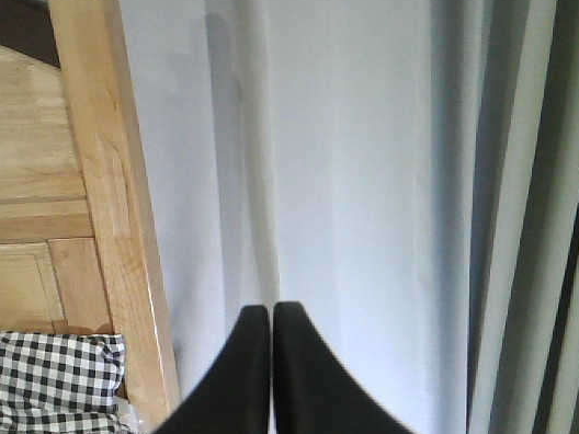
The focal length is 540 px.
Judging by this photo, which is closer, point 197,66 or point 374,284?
point 197,66

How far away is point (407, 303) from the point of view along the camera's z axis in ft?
2.659

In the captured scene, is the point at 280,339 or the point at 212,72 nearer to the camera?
the point at 280,339

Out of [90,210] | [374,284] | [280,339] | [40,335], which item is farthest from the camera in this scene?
[374,284]

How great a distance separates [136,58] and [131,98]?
0.109 m

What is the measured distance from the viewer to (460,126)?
31.95 inches

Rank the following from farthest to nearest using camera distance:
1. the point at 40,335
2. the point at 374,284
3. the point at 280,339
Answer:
1. the point at 374,284
2. the point at 40,335
3. the point at 280,339

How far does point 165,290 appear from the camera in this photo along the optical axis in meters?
0.823

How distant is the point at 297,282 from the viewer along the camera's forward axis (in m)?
0.773

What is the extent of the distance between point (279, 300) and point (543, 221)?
1.499ft

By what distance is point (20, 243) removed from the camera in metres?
0.694

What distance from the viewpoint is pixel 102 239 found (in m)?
0.682

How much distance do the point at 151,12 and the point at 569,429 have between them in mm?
992

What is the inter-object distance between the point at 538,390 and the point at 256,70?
2.492ft

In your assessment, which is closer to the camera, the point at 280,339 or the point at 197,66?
the point at 280,339

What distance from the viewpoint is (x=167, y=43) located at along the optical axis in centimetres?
72.8

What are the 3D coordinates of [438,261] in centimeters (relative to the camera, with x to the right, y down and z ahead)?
(23.8, 7.1, 89.0)

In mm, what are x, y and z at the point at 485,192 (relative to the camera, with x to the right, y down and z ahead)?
(308, -39, 876)

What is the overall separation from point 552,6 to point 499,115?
0.161 m

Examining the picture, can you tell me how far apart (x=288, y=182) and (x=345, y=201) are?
0.097 metres

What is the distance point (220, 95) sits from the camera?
0.756 m

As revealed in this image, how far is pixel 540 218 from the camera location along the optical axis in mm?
903

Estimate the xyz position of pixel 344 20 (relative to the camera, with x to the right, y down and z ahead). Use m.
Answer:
(0.072, -0.257, 0.711)
